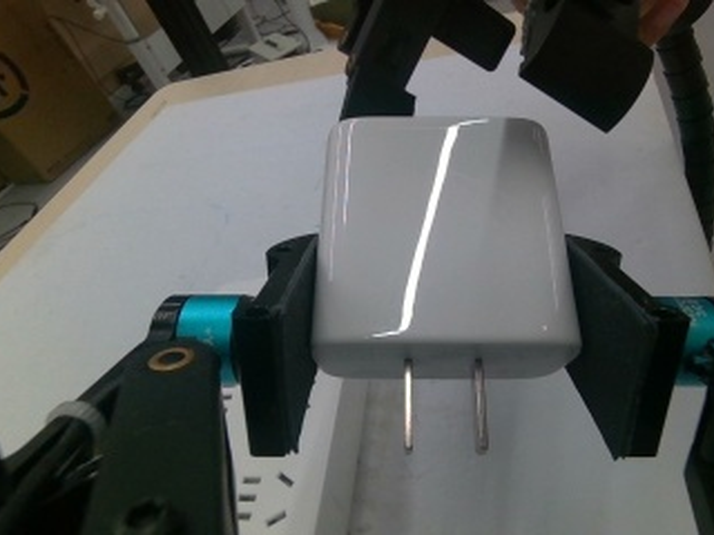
- Is the white charger @ x=440, y=239 more in the foreground than the point at x=670, y=224? True or false?
= True
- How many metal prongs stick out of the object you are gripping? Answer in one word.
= Two
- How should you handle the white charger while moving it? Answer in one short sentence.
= Keep a steady grip on its sides and avoid knocking or bending the metal prongs.
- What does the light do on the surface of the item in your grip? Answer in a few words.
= It leaves a bright, streaky reflection.
